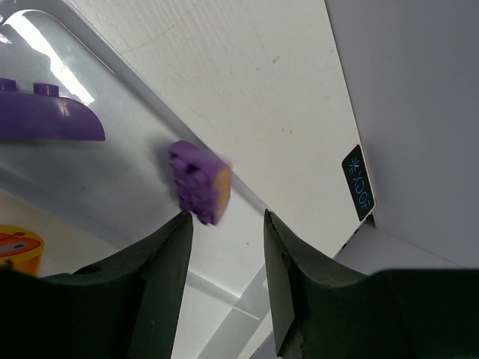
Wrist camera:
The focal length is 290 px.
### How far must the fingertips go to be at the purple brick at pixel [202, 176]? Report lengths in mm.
34 millimetres

